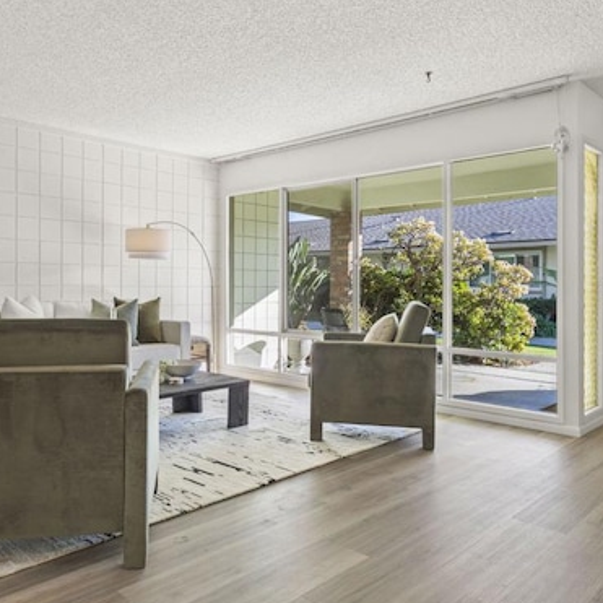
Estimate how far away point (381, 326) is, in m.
3.943
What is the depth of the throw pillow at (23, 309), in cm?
464.5
